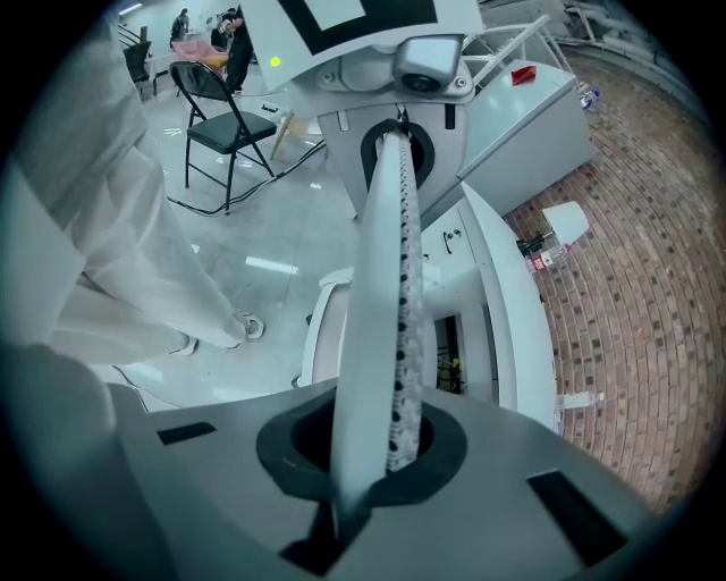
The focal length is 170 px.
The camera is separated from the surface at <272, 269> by 33 inches.
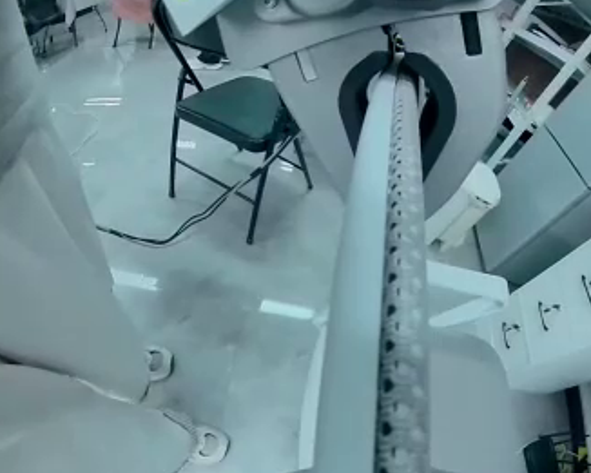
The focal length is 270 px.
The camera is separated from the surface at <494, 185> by 40 inches.
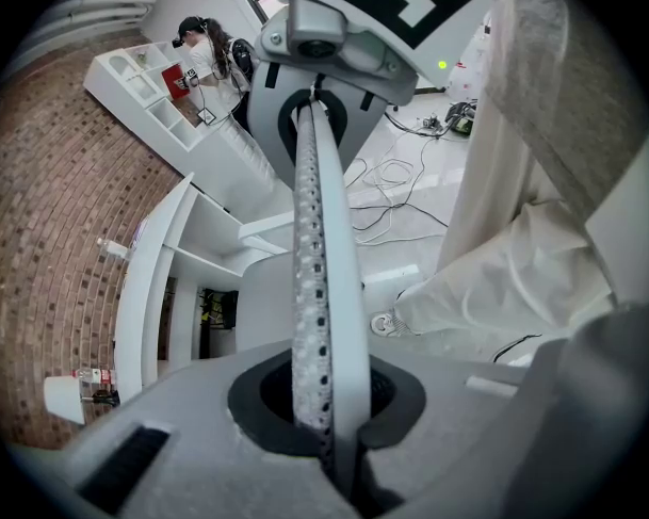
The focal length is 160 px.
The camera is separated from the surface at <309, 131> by 4 inches.
